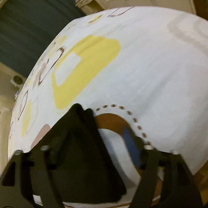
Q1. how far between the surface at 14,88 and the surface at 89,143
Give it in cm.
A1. About 299.9 centimetres.

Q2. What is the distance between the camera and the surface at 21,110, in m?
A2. About 0.443 metres.

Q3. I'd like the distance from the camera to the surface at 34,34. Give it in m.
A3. About 1.548 metres.

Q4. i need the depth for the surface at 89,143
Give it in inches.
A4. About 4.0 inches.

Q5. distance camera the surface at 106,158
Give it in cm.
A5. About 9.2 centimetres.

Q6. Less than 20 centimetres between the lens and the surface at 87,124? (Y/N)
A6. Y.

